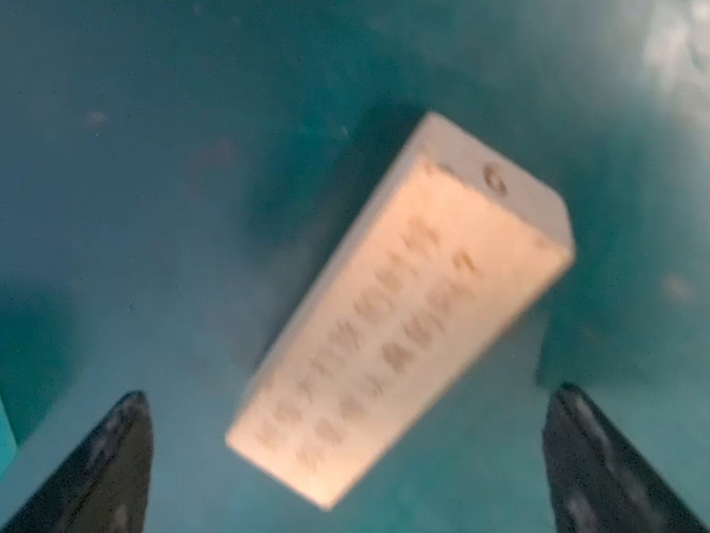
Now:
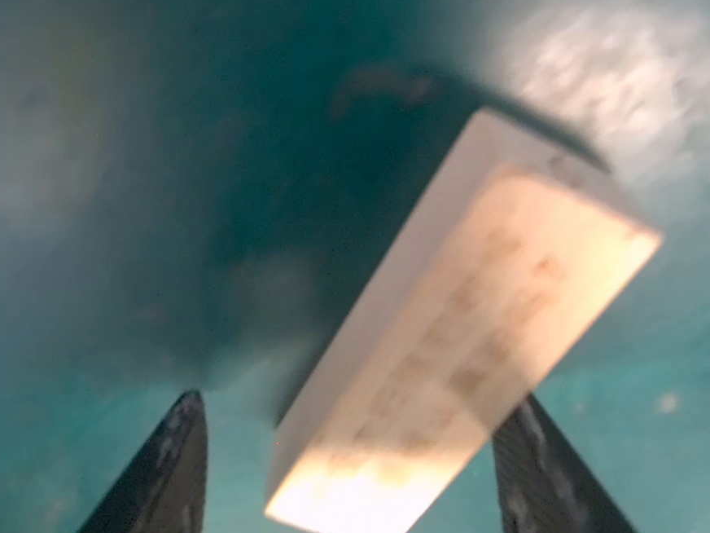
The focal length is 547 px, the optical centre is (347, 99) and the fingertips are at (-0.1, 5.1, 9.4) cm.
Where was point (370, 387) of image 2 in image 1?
[310, 344]
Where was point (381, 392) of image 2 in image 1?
[320, 351]
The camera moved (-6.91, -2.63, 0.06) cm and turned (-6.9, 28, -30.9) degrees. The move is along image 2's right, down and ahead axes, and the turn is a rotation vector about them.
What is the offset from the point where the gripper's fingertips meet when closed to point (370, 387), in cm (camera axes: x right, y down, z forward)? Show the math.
In image 1: (310, 344)
Lens distortion: small
Without the rotation = (310, 344) rotated by (6.9, -28, 30.9) degrees = (-108, 174)
Shift in x = -108 − 370 = -478 px
Pixels from centre = -108 − 347 = -455 px
Depth = (focal length × move right − pixels from centre × move ahead) / shift = (547 × (-6.91) − (-455) × 0.06) / (-478) = (-3779.77 − (-27.3)) / (-478) = -3752.47 / (-478) = 7.9 cm
Right of the camera ≈ 0.3 cm
Down from the camera ≈ 3.8 cm
Offset = (right, down, depth) − fingertips = (0.3, 3.8, 7.9) − (-0.1, 5.1, 9.4) = (0.4, -1.3, -1.5) cm
Between the fingers? no
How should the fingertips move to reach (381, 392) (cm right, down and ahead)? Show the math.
In image 1: (320, 351)
Lens distortion: small
Without the rotation = (320, 351) rotated by (6.9, -28, 30.9) degrees = (-99, 186)
Shift in x = -99 − 381 = -480 px
Pixels from centre = -99 − 347 = -446 px
Depth = (focal length × move right − pixels from centre × move ahead) / shift = (547 × (-6.91) − (-446) × 0.06) / (-480) = (-3779.77 − (-26.76)) / (-480) = -3753.01 / (-480) = 7.8 cm
Right of the camera ≈ 0.5 cm
Down from the camera ≈ 3.9 cm
Offset = (right, down, depth) − fingertips = (0.5, 3.9, 7.8) − (-0.1, 5.1, 9.4) = (0.6, -1.2, -1.6) cm
Between the fingers? maybe
